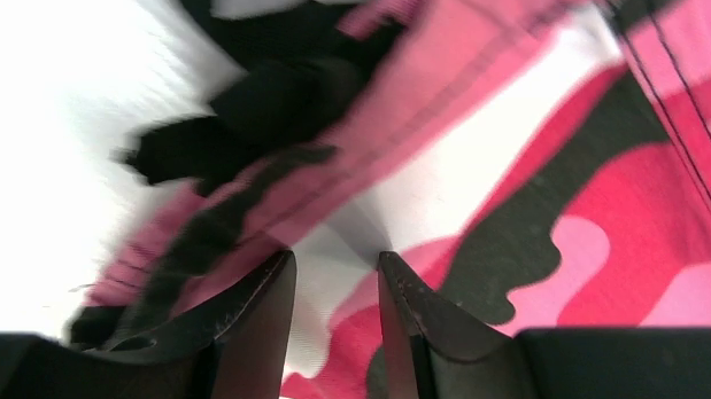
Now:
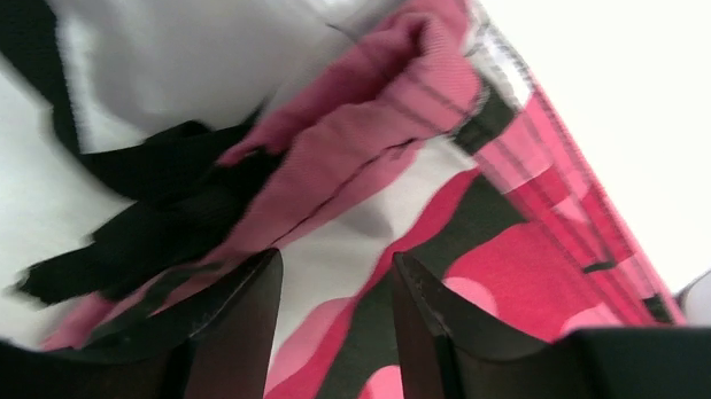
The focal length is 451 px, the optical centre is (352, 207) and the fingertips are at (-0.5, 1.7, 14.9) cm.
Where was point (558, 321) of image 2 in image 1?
[673, 269]
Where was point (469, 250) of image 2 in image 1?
[588, 176]
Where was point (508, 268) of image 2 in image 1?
[630, 202]
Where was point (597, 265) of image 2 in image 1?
out of view
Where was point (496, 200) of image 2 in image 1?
[636, 108]
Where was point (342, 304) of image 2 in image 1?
[444, 245]
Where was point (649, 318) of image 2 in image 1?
out of view
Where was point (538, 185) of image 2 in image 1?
[693, 94]
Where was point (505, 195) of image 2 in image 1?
[648, 104]
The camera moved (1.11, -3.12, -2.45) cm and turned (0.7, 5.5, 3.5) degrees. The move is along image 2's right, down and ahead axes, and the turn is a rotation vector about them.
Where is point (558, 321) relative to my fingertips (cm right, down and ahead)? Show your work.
In image 1: (673, 269)
Lens distortion: small
With the camera's turn undone = (673, 269) rotated by (-0.7, -5.5, -3.5) degrees = (615, 253)
Disparity in y = 253 - 321 = -68 px
Pixels from centre = 253 - 207 = 46 px
Depth = (focal length * move down - pixels from centre * move ahead) / disparity = (451 * (-3.12) - 46 * (-2.45)) / (-68) = (-1407.12 - (-112.7)) / (-68) = -1294.42 / (-68) = 19.0 cm
Right of the camera = (x - centre x) * depth / focal length = (558 - 352) * 19.0 / 451 = 8.7 cm
Down from the camera = (y - centre y) * depth / focal length = (321 - 207) * 19.0 / 451 = 4.8 cm
From the fingertips = (right, down, depth) - fingertips = (8.7, 4.8, 19.0) - (-0.5, 1.7, 14.9) = (9.2, 3.1, 4.1) cm
If I closed now, would that point be between the fingertips? no
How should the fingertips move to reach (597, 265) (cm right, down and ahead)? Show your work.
In image 1: out of view, so can't triangulate
Depth by eye: about 18.1 cm
Right of the camera: about 10.0 cm
Down from the camera: about 2.3 cm
From the fingertips = (right, down, depth) - fingertips = (10.0, 2.3, 18.1) - (-0.5, 1.7, 14.9) = (10.5, 0.6, 3.2) cm
If I closed now, would that point be between the fingertips? no
